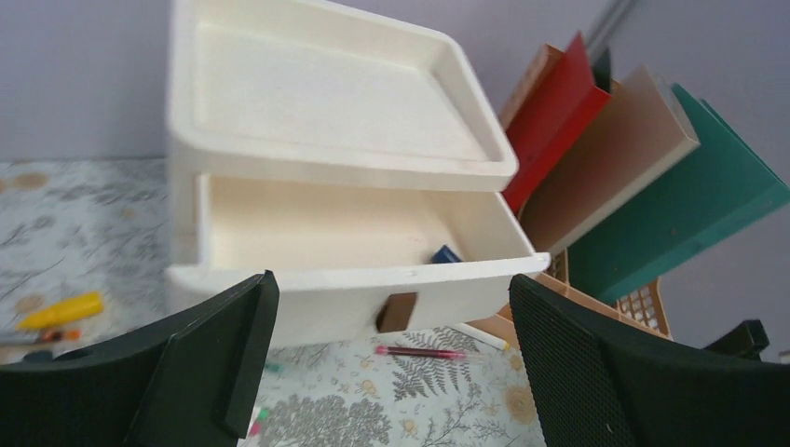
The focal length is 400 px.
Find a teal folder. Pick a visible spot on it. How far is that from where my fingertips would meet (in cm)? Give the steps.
Where the fingertips would meet: at (391, 278), depth ≈ 14.9 cm
Teal folder: at (719, 190), depth ≈ 45.5 cm
Forward = object depth - fingertip depth = 45.5 - 14.9 = 30.6 cm
Right of the fingertips ≈ 37.3 cm
Down from the fingertips ≈ -6.2 cm
Total distance = sqrt(forward^2 + right^2 + down^2) = sqrt(30.6^2 + 37.3^2 + (-6.2)^2) = 48.6 cm
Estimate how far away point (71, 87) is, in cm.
42.7
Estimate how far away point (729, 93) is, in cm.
62.9
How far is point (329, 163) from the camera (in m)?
0.264
